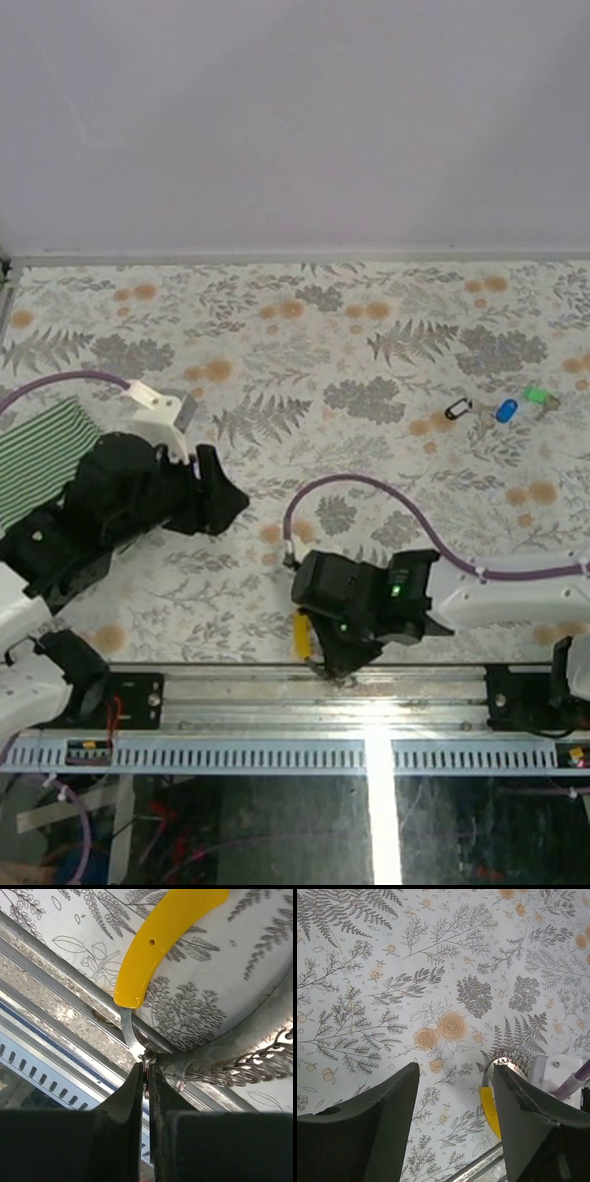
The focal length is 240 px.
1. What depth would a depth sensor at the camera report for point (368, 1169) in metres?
0.073 m
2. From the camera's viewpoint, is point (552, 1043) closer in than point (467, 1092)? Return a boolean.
False
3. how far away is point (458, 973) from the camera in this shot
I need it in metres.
0.339 m
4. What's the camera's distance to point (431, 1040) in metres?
0.316 m
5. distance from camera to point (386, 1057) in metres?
0.295 m
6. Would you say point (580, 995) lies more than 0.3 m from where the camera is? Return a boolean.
True
